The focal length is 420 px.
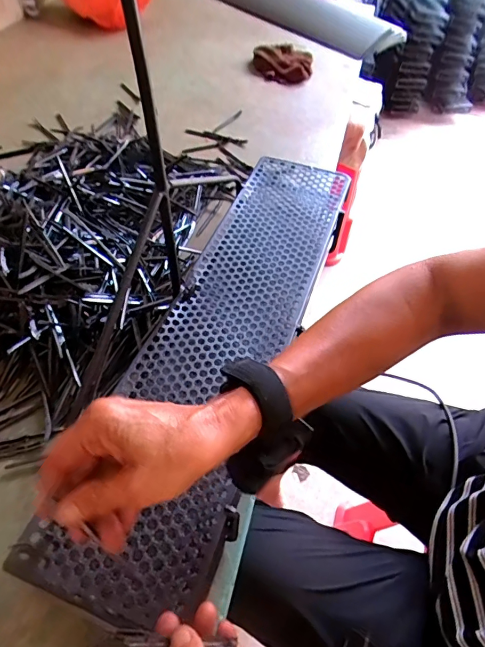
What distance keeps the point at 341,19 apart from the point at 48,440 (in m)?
1.213

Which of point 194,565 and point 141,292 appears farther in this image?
point 141,292

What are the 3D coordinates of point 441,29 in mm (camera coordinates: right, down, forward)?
(659, -978, 1399)

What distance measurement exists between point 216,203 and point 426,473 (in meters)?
0.494

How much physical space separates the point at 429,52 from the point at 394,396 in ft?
4.857

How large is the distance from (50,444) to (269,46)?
2.913 feet

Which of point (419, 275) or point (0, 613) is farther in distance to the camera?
point (0, 613)

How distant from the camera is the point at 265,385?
0.923 ft

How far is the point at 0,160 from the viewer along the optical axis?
73.2 cm

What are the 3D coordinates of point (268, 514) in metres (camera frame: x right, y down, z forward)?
(0.031, 0.226, 0.500)

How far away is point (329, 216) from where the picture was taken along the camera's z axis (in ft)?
1.889

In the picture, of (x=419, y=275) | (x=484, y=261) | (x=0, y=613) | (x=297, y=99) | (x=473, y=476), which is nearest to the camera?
(x=484, y=261)

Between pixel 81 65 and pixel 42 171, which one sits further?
pixel 81 65

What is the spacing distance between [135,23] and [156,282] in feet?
1.081

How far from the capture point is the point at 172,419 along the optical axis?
0.848 ft

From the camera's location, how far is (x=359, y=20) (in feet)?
3.519

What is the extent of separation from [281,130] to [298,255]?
39.2 cm

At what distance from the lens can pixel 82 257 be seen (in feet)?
1.694

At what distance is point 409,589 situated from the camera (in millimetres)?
424

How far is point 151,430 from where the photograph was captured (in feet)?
0.821

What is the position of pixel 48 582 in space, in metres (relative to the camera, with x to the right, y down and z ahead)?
(-0.141, 0.189, 0.307)

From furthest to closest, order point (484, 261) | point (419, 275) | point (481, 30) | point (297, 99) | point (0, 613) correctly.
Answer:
point (481, 30), point (297, 99), point (0, 613), point (419, 275), point (484, 261)

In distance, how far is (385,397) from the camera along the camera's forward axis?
0.554 meters
